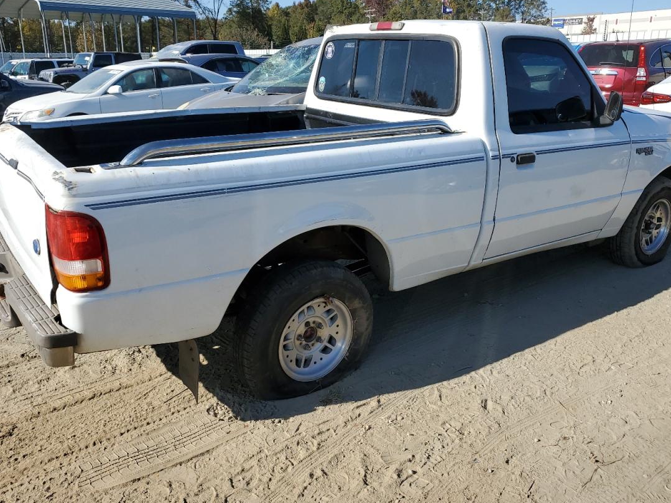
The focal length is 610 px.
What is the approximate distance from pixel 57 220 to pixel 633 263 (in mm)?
4627

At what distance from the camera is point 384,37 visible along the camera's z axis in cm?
428

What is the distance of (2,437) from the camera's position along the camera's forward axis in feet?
10.0

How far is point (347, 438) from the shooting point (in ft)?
10.2

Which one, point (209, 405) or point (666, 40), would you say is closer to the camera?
point (209, 405)

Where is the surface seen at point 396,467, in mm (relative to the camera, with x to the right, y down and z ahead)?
(291, 1030, 2914)

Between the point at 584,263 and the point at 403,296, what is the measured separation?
185 cm

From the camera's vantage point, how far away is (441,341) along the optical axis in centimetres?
405

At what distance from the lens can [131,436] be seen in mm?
3091

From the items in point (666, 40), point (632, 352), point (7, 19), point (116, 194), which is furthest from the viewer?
point (7, 19)

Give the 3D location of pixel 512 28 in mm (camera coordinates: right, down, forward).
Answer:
(1152, -1452, 3902)

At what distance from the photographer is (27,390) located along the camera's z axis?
11.2 feet

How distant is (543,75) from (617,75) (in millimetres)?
8768

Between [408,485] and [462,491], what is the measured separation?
247 millimetres

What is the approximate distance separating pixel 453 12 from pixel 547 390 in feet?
200

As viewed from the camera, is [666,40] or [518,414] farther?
[666,40]

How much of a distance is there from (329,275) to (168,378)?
1.20 m

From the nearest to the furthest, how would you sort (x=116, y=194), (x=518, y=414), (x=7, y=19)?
1. (x=116, y=194)
2. (x=518, y=414)
3. (x=7, y=19)

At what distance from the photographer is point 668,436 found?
316 cm

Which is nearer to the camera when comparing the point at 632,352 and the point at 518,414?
the point at 518,414

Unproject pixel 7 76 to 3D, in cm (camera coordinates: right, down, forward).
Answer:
(-711, -378, 1303)

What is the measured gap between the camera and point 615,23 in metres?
45.0

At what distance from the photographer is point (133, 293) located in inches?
103
